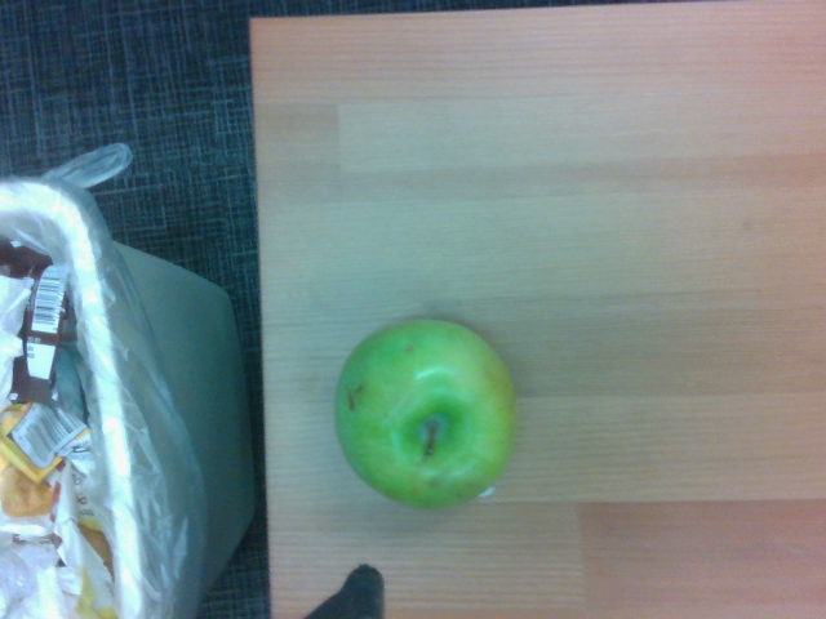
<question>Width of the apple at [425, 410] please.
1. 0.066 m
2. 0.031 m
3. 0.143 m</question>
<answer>1. 0.066 m</answer>
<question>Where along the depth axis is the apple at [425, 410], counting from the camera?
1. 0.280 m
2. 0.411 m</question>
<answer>1. 0.280 m</answer>
